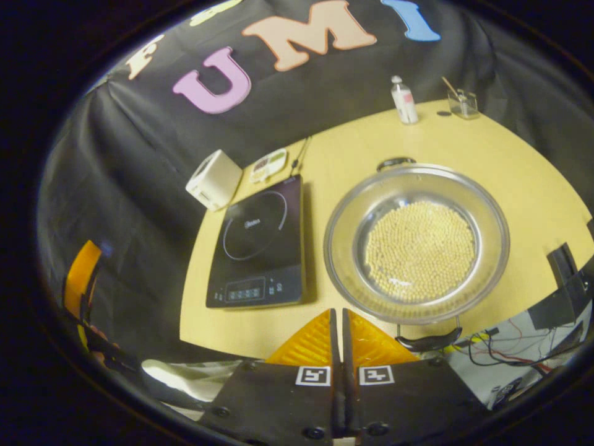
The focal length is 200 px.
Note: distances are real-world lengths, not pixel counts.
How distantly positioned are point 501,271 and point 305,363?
244mm

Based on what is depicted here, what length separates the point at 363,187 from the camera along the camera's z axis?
0.327 meters

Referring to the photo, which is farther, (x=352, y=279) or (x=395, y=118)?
(x=395, y=118)

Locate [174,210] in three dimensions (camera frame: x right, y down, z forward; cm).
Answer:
(-73.0, -8.7, 100.8)

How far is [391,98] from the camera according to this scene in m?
0.554

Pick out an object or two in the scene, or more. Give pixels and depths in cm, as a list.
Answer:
- black induction cooktop (260,244): 40.4 cm
- steel pot (417,238): 27.2 cm

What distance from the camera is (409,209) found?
30.6 centimetres

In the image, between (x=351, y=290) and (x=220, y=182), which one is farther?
(x=220, y=182)

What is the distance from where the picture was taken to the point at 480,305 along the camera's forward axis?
0.536 ft

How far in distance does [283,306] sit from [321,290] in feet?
0.279

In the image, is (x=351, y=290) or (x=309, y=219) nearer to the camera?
(x=351, y=290)

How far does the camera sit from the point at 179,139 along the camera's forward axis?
0.715 meters

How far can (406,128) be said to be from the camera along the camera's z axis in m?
0.501

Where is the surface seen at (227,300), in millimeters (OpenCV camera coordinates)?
(-148, 172, 359)

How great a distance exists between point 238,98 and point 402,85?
57.4 cm

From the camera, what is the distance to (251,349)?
32.0cm

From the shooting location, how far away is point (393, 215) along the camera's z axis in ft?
1.041

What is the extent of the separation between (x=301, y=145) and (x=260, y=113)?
23.0cm
